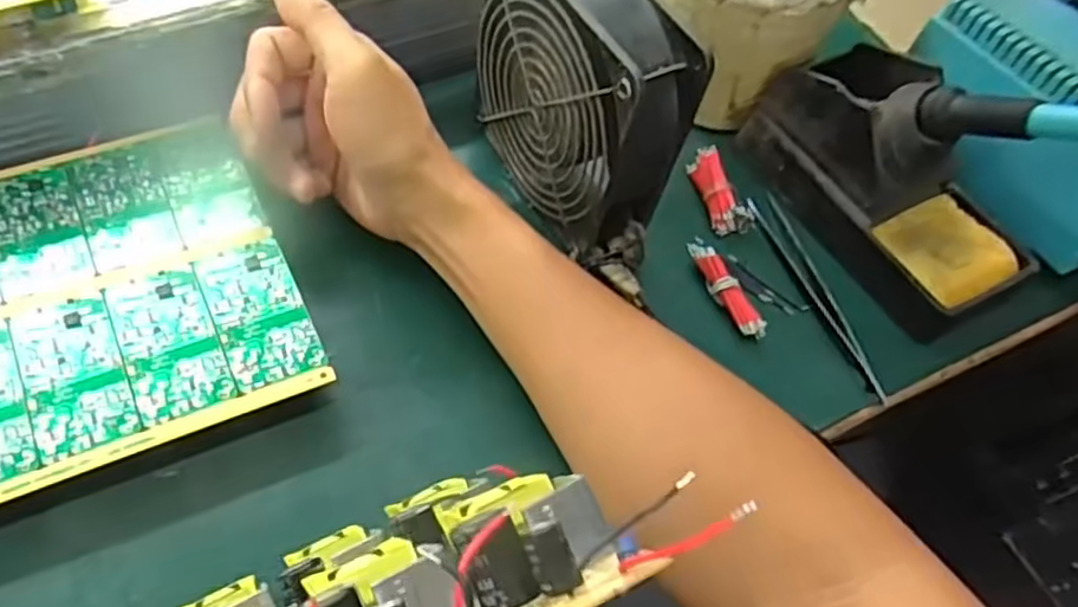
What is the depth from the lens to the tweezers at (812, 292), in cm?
40.0
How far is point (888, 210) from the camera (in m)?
0.372
